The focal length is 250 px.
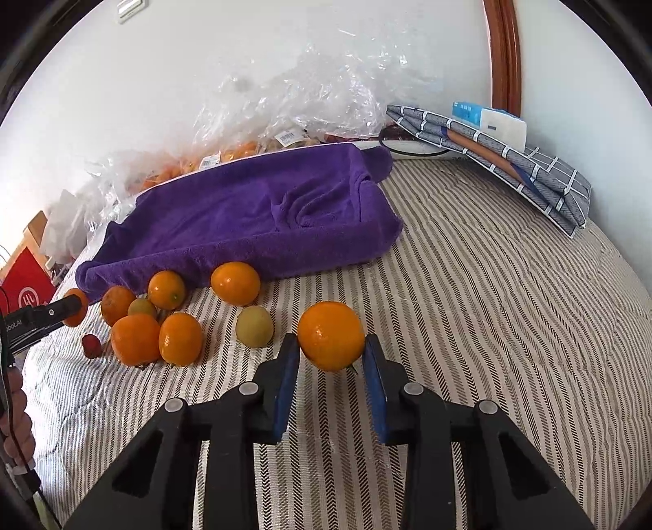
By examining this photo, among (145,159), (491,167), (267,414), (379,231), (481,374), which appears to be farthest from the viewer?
(145,159)

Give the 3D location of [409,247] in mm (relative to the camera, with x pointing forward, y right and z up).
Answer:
(197, 64, 24)

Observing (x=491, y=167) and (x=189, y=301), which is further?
(x=491, y=167)

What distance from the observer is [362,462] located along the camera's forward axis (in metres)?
0.10

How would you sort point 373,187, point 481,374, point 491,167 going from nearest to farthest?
1. point 481,374
2. point 373,187
3. point 491,167

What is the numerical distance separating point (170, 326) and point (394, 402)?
140 mm

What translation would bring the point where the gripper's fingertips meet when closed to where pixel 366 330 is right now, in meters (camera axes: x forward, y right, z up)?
(0.021, 0.021, 0.004)

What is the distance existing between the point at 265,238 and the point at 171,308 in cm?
10.0

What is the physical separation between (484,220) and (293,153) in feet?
0.83

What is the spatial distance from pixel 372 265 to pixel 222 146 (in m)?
0.39

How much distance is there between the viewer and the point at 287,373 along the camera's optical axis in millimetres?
88

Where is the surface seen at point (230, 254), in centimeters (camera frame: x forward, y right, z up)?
(17.2, -7.4, 1.7)

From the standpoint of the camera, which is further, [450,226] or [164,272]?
[450,226]

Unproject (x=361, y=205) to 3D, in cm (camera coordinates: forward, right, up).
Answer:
(19.8, 2.5, 5.9)

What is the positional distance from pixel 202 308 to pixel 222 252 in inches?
1.92

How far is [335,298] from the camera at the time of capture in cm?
16.8

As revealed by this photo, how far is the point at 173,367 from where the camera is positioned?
14.3 cm

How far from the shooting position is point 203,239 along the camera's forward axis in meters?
0.24

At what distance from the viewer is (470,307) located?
0.489 ft

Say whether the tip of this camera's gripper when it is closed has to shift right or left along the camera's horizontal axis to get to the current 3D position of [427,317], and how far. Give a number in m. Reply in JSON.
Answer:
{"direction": "right", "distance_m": 0.060}

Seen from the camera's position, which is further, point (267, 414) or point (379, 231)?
point (379, 231)

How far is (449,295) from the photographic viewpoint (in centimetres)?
15.8

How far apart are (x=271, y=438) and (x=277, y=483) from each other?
6.2cm

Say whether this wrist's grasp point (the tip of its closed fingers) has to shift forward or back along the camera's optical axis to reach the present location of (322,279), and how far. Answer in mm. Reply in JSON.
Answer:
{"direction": "forward", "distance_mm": 56}

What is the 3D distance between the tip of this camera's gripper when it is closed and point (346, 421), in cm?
4.1

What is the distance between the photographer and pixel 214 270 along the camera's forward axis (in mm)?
173

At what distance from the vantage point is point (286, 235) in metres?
0.17
